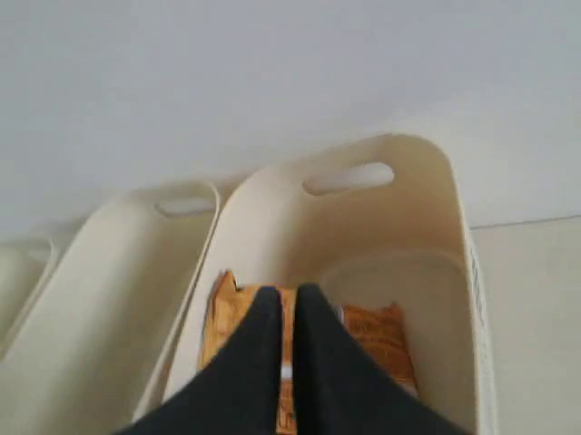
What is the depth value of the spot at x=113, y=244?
18.5 inches

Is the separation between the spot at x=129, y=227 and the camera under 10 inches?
Nope

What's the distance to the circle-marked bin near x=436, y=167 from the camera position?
11.1 inches

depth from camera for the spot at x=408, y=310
14.9 inches

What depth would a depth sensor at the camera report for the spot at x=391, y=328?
13.5 inches

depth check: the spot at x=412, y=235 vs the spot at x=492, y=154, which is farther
The spot at x=412, y=235

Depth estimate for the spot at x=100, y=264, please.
18.1 inches

